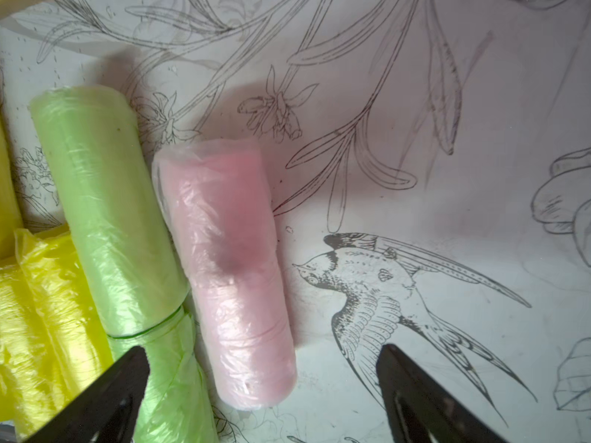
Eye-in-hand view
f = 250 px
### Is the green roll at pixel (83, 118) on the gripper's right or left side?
Left

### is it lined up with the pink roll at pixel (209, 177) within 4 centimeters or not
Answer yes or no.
No

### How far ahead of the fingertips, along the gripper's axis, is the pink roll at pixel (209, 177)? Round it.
5 centimeters

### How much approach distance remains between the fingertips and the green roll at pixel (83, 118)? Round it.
8 centimeters

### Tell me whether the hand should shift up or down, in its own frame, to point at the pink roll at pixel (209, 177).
Up

